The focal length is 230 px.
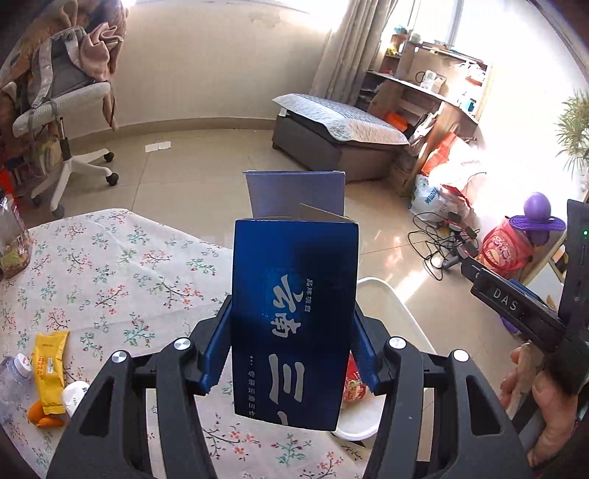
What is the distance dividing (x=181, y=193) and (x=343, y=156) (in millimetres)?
746

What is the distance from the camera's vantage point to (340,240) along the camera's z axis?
3.62 inches

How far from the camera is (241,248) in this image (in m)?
0.099

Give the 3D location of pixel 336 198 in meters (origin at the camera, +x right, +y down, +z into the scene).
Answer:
(0.034, -0.033, 0.161)

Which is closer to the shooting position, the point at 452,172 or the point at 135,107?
the point at 452,172

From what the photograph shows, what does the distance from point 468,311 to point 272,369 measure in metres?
1.026

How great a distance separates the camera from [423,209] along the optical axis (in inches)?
44.15

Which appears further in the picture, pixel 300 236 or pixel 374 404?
pixel 374 404

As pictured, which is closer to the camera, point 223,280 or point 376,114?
point 223,280

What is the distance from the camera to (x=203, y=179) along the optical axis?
97.2 cm

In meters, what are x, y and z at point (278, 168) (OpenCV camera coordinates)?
(-0.063, -0.408, 1.183)

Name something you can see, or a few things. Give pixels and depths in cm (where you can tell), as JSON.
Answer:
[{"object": "white bin", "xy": [383, 294], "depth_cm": 38.4}, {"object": "blue carton", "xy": [294, 313], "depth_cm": 9.3}, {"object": "office chair", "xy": [62, 110]}]

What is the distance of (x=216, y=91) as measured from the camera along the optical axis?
1.297 m

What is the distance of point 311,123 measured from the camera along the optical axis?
1028 millimetres

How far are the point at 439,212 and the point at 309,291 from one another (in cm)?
130.2

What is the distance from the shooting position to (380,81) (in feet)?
4.196

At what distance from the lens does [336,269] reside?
0.301 ft

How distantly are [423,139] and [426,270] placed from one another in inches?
29.71
